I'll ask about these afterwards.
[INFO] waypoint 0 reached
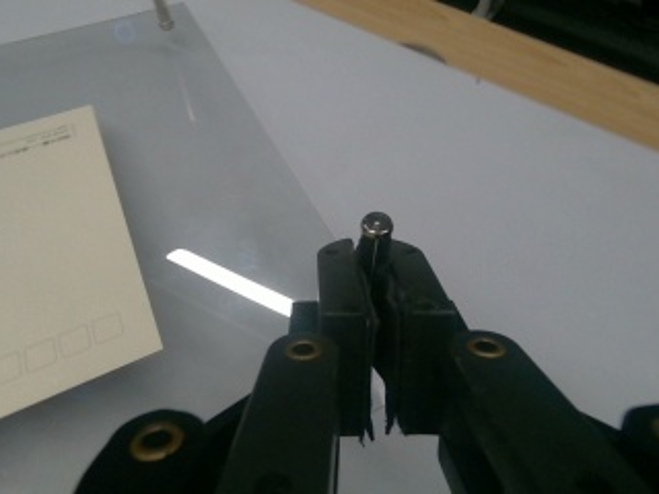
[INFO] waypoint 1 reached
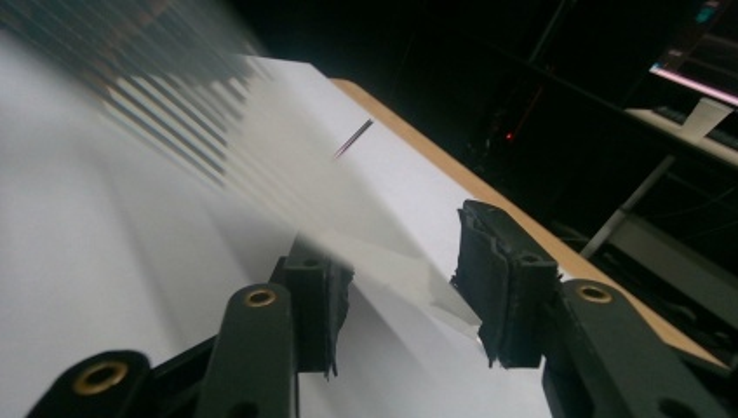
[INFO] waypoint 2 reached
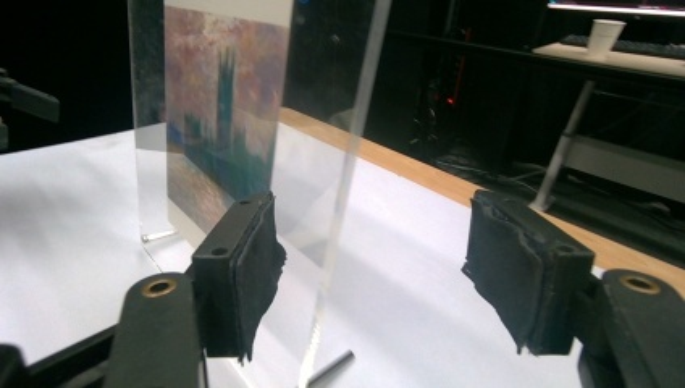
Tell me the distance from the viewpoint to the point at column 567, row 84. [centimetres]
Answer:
169.5 centimeters.
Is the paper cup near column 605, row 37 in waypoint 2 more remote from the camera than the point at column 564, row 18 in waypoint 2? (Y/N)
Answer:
N.
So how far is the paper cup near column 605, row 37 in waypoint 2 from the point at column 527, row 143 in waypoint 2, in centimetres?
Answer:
86.6 centimeters.
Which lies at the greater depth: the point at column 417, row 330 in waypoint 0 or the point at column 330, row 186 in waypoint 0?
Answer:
The point at column 330, row 186 in waypoint 0.
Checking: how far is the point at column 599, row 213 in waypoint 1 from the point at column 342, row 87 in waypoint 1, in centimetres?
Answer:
161.8 centimeters.
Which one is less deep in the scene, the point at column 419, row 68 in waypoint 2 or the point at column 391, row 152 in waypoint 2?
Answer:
The point at column 391, row 152 in waypoint 2.
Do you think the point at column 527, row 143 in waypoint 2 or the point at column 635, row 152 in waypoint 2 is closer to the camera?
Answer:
The point at column 635, row 152 in waypoint 2.
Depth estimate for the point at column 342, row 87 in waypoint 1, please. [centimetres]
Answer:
67.2 centimeters.
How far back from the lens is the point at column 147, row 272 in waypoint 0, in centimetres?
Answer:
18.4 centimeters.
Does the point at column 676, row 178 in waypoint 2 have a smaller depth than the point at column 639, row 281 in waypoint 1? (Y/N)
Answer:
Y.
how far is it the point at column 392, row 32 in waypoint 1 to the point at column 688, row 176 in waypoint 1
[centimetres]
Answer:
134.1 centimeters.
